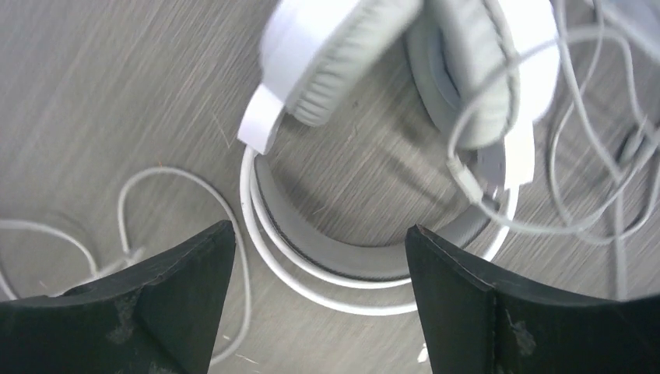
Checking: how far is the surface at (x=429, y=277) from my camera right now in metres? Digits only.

0.118

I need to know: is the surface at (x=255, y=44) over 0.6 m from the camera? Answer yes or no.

No

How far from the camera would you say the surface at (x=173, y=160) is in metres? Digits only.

0.255

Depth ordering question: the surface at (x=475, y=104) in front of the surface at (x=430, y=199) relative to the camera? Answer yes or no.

Yes

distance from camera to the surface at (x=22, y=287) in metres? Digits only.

0.264

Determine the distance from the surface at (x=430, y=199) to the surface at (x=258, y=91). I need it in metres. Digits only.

0.153

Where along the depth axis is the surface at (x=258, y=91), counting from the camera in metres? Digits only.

0.194

